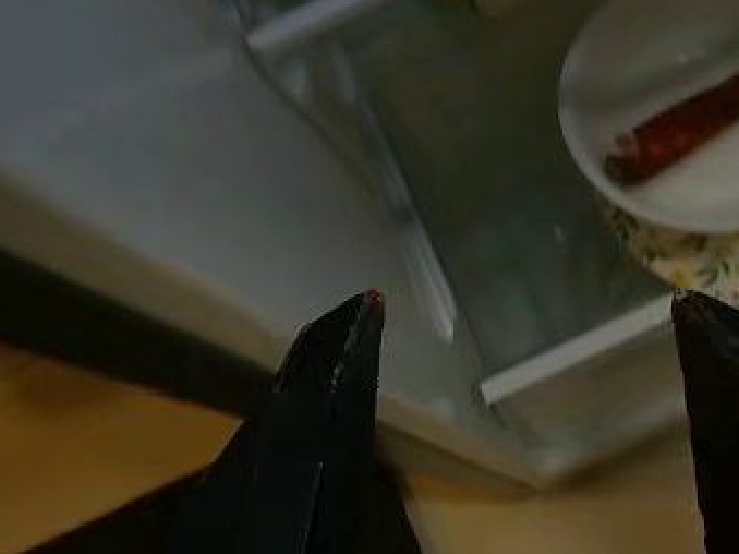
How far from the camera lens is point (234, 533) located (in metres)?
0.073

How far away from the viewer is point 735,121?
33.2cm

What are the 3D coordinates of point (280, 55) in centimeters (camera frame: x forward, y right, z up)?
(23.7, -2.4, 6.0)

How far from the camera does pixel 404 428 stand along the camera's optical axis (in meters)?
0.274

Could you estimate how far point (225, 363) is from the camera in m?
0.181

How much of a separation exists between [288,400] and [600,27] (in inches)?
11.50

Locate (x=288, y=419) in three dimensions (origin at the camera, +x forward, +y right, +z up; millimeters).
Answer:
(85, -7, -13)

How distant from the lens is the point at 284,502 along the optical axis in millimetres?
76

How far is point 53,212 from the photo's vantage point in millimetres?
120

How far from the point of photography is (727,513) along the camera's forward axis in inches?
3.45

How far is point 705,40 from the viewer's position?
1.119ft

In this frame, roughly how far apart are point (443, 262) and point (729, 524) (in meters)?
0.308

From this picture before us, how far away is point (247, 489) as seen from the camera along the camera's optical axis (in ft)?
0.254

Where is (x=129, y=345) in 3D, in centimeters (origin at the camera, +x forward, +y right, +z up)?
(15.9, -4.2, -1.2)

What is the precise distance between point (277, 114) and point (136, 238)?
0.126 meters
